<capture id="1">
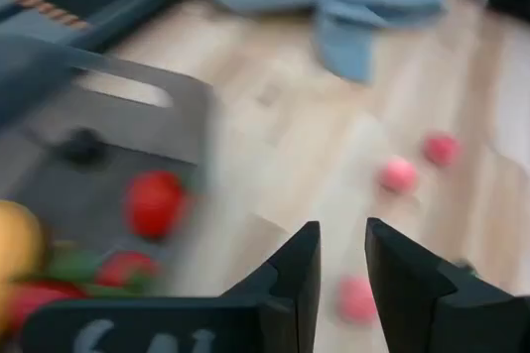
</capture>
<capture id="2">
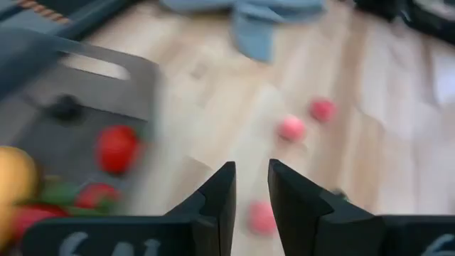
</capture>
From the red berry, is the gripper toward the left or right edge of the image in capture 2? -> right
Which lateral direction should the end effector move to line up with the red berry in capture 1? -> left
